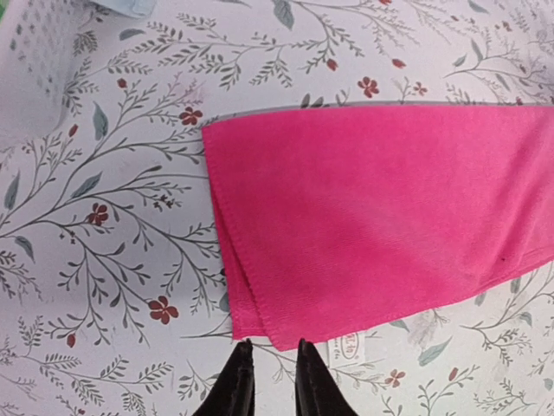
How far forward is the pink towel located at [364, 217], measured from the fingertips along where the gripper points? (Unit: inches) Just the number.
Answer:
3.7
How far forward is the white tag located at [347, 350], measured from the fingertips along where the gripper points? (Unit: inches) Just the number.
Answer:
2.1
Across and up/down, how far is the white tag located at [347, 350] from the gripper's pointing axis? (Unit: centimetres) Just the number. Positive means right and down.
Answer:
[4.7, 7.3]
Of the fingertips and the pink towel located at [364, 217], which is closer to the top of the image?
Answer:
the pink towel located at [364, 217]
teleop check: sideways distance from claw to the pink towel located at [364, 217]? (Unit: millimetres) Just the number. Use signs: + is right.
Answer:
56
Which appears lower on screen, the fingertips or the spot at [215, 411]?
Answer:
the spot at [215, 411]
